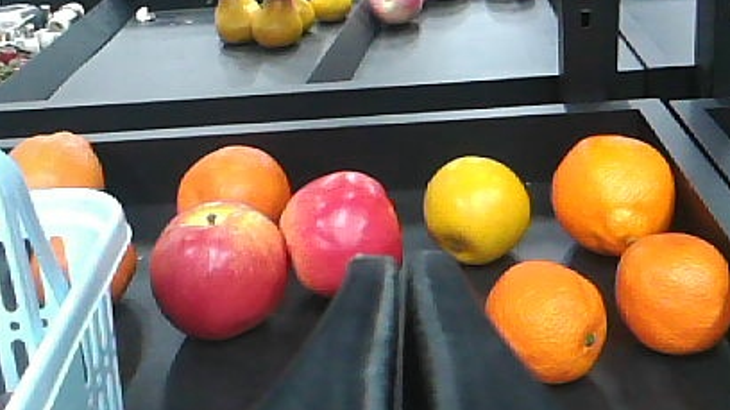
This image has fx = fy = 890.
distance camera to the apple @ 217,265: 58.4 centimeters
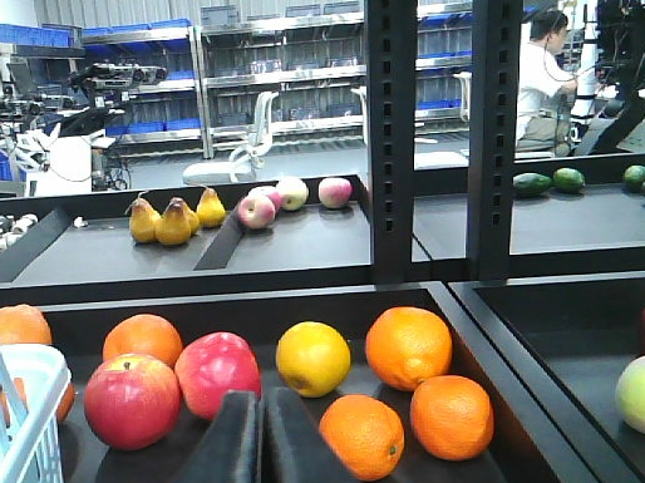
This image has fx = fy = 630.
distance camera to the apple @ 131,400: 58.4 centimeters
